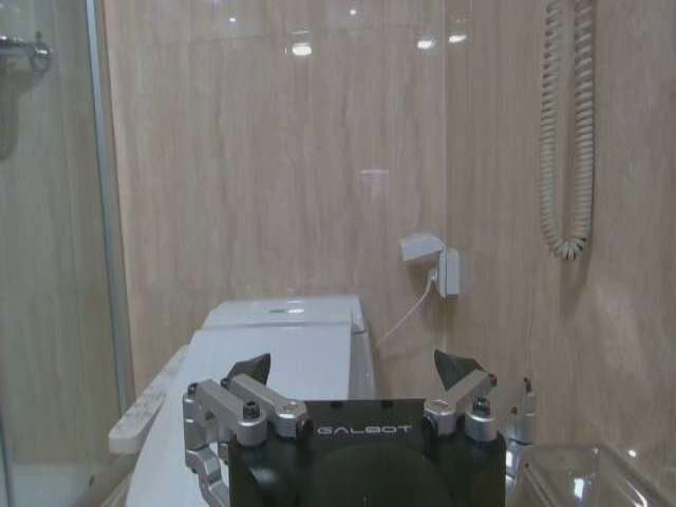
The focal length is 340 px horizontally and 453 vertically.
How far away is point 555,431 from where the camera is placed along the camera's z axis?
1.647 ft

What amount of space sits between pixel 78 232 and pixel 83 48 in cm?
42.6

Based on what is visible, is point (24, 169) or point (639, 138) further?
point (24, 169)

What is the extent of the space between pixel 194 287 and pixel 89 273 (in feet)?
1.035

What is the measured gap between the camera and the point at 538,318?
0.549 meters

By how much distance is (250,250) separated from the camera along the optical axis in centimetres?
110.7

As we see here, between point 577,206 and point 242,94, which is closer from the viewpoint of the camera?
point 577,206

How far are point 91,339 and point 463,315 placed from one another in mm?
1139

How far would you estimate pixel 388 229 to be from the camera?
1064mm

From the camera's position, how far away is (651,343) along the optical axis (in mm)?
326

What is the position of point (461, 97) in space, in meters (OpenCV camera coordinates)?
(0.323, -0.324, 0.906)

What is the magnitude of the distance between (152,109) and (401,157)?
2.674ft

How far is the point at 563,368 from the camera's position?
1.566 feet

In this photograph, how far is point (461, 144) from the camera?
0.926m

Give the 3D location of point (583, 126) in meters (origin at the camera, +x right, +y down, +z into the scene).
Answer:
(0.303, -0.124, 0.418)

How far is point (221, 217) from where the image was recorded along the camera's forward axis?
3.628ft

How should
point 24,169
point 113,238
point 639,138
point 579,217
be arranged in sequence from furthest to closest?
point 113,238
point 24,169
point 579,217
point 639,138

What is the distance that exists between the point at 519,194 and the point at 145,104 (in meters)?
1.117

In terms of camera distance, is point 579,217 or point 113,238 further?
point 113,238

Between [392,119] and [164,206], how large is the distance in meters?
0.769

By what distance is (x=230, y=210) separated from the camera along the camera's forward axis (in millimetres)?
1104

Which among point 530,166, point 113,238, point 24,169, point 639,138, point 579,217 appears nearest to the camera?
point 639,138

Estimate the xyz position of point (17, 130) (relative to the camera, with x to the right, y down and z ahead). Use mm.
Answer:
(-865, -258, 900)
